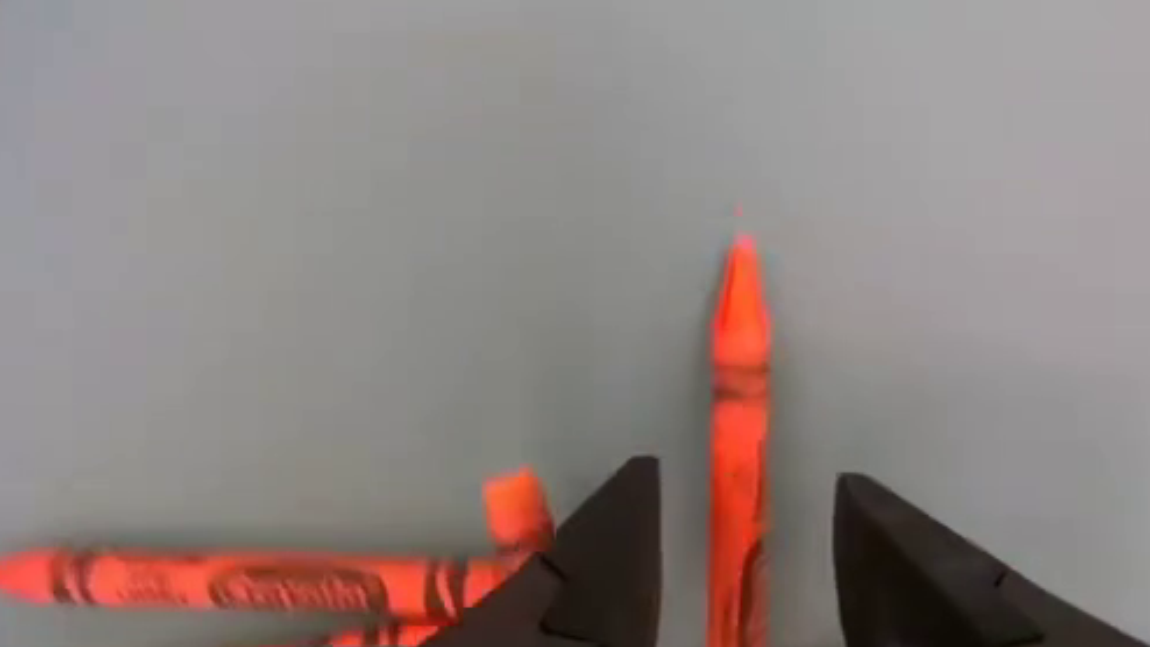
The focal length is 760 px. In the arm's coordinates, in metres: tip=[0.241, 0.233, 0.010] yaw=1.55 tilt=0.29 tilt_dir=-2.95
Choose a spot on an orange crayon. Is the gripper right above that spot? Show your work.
Orange crayon: at (736, 459)
Spot straight below the gripper: (747, 505)
Gap right in the image ≈ -0.001 m
Gap up in the image ≈ 0.006 m
Image right, in the arm's axes = (cos(yaw), sin(yaw)) = (cos(1.55), sin(1.55)) = (0.021, 1.000)
Image up, in the arm's axes = (-sin(yaw), cos(yaw)) = (-1.000, 0.021)
Move = gap right × image right + gap up × image up = -0.001 × (0.021, 1.000) + 0.006 × (-1.000, 0.021) = (-0.006, -0.001) m
Target = tip + move = (0.241, 0.233) + (-0.006, -0.001) = (0.235, 0.232) m
Length of the move = √((-0.006)² + (-0.001)²) = 0.006 m
Lined up (within 0.02 m)? 0.006 < 0.02, so yes
